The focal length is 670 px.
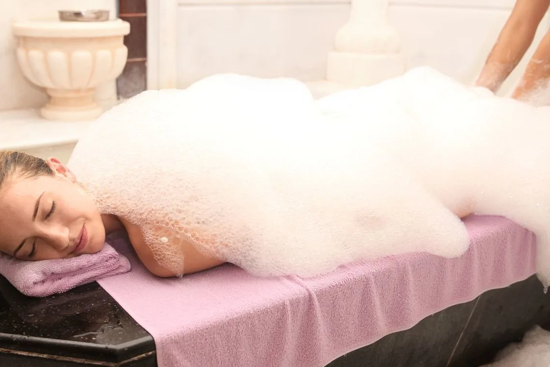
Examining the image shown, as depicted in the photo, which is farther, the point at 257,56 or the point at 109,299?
the point at 257,56

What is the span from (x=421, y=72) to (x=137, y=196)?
1.10 meters

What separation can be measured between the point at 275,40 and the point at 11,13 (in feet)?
4.95

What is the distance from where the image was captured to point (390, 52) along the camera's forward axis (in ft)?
12.6

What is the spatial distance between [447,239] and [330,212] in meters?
0.25

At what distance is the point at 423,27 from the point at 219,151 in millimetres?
2798

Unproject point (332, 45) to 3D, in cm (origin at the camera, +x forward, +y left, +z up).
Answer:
(414, -36, 85)

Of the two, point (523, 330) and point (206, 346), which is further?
point (523, 330)

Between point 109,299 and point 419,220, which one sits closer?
point 109,299

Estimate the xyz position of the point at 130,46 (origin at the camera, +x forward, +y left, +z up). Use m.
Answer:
(3.34, 0.73, 0.69)

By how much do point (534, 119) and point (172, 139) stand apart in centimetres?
103

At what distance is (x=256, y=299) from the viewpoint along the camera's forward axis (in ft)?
3.87

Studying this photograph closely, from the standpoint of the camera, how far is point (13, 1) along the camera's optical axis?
2934 millimetres

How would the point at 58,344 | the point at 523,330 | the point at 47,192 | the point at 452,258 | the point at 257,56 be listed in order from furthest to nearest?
the point at 257,56 → the point at 523,330 → the point at 452,258 → the point at 47,192 → the point at 58,344

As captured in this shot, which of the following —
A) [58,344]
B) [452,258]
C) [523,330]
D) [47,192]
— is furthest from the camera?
[523,330]

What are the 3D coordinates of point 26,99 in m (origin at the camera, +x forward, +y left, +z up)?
(3.10, 1.17, 0.40)

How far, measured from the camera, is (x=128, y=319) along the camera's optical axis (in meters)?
1.11

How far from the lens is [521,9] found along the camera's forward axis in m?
2.24

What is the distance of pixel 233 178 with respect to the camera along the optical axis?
132 cm

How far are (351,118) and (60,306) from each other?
0.89m

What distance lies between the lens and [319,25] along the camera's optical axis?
4.03 metres

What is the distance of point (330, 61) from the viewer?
13.2ft

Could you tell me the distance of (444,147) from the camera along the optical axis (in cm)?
167
